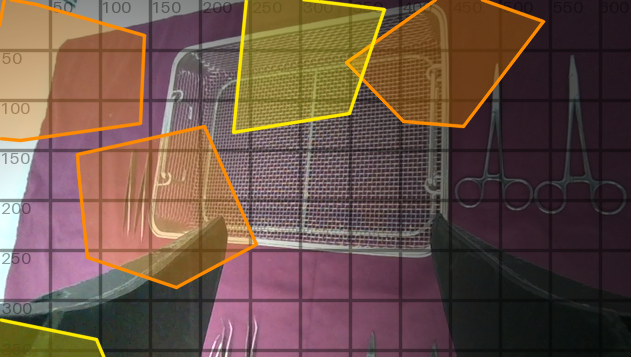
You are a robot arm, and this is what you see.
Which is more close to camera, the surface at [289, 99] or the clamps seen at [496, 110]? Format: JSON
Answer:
{"value": "clamps seen at [496, 110]"}
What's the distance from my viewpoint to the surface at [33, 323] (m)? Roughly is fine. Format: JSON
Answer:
{"value_m": 0.05}
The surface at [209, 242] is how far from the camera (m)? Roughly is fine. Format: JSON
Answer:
{"value_m": 0.13}
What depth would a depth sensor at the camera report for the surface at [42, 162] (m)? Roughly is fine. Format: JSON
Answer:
{"value_m": 0.68}
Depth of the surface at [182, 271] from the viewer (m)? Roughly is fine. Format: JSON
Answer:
{"value_m": 0.11}
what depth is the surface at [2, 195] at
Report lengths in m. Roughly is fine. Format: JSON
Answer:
{"value_m": 0.69}
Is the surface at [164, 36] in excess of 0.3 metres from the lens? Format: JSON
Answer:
{"value": true}
